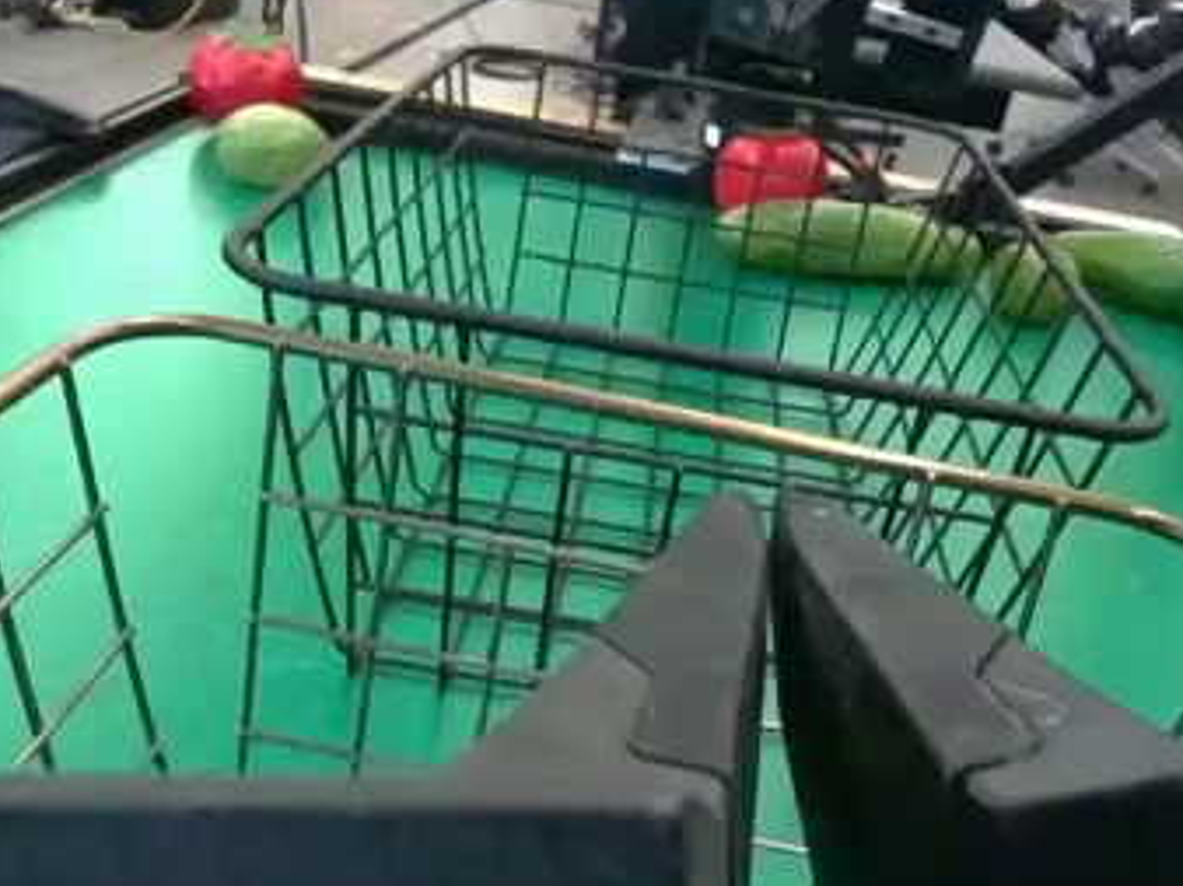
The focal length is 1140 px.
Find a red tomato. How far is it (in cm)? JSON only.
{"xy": [782, 169], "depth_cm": 64.8}
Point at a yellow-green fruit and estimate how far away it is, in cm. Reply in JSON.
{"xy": [271, 138], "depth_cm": 62.4}
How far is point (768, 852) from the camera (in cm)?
27.8
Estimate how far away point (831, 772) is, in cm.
8.1
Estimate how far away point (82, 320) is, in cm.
46.5
